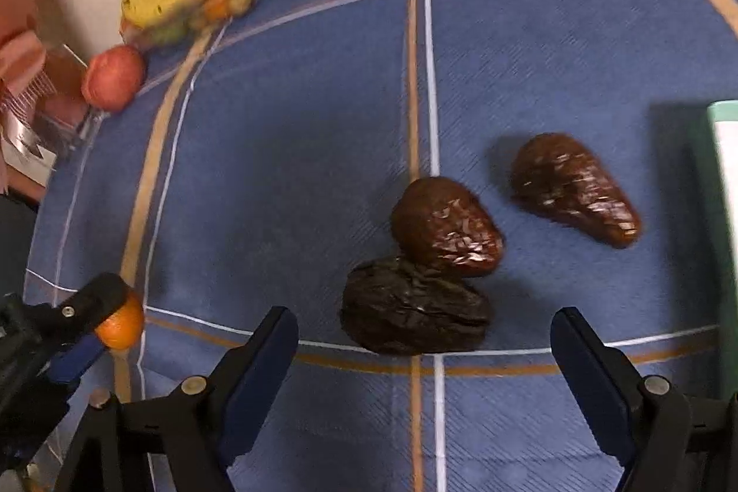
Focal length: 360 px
[request] Could a parallel gripper set to 20 millimetres close around the dark wrinkled fruit at pixel <440, 225>? Return JSON.
[reply] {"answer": false}
[request] Estimate the real-world distance between the dark wrinkled fruit at pixel <440, 225> and the wrinkled dark-brown date-like fruit at pixel <558, 179>. Measure in mm. Roughly is fine. Return JSON.
[reply] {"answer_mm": 46}
[request] What's the distance from my viewpoint to the wrinkled dark-brown date-like fruit at pixel <558, 179>? Measure in mm. Roughly is fine. Return JSON.
[reply] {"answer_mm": 123}
